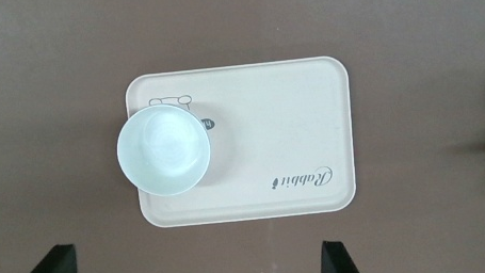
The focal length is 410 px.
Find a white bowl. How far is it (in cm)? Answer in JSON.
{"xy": [163, 143], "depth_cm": 56.7}
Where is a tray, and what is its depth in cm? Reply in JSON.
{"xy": [277, 118], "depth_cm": 57.6}
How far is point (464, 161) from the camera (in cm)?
58.2
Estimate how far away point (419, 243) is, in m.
0.597
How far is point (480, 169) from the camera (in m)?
0.583
